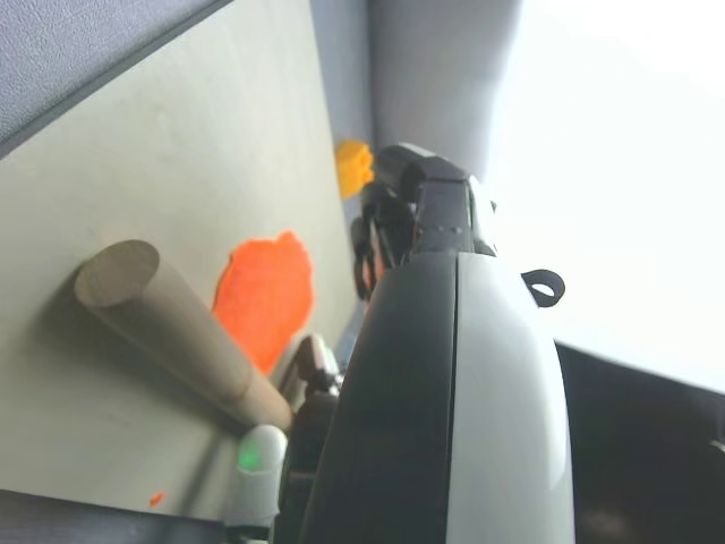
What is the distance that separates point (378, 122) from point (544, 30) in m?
0.146

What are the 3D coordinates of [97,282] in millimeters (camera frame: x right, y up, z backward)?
(-90, 1, -109)

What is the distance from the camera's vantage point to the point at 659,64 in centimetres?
24.2

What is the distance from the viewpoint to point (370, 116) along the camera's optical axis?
0.316 meters

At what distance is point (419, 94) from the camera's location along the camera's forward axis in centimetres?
29.8

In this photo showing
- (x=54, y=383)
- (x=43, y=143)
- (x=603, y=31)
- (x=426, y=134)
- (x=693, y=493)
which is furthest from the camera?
(x=693, y=493)

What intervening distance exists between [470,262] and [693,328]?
0.484m

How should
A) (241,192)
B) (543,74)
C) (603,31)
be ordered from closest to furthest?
(241,192) → (603,31) → (543,74)

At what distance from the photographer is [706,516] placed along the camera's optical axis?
15.59 inches

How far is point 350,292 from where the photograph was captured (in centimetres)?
37.2

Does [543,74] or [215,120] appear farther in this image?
[543,74]

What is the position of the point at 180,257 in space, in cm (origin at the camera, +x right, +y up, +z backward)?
(-8.8, 1.2, -15.2)

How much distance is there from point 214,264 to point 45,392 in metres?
0.079

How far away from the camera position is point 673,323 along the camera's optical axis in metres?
0.425

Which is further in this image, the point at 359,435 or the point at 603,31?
the point at 603,31

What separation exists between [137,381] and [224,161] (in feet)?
0.326

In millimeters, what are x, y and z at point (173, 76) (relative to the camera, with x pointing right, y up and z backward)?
(-76, 73, -125)

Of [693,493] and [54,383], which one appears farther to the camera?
[693,493]

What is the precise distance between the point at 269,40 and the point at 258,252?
102 mm

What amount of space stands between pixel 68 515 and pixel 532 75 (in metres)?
0.367

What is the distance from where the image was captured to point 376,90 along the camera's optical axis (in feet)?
1.001

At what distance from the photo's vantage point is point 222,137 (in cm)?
15.4

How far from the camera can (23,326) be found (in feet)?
0.334
